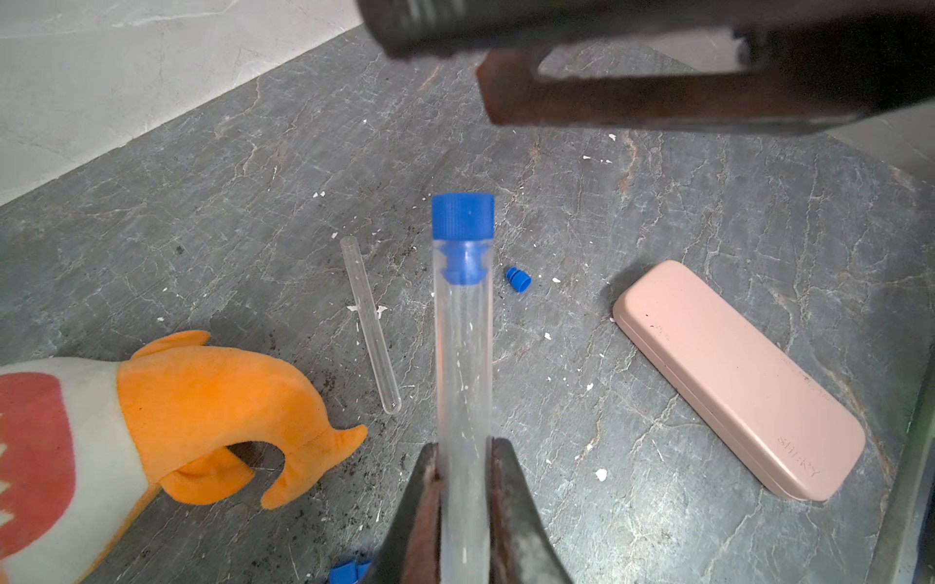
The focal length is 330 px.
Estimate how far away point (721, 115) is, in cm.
7.1
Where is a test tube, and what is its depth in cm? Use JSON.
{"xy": [375, 341], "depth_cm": 26.3}
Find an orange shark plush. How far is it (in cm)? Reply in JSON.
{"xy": [112, 432], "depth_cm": 17.4}
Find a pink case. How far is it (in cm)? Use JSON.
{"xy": [787, 428], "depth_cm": 21.6}
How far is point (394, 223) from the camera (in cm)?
32.2
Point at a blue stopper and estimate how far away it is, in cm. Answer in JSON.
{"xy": [517, 278], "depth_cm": 28.3}
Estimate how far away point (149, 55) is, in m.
0.36
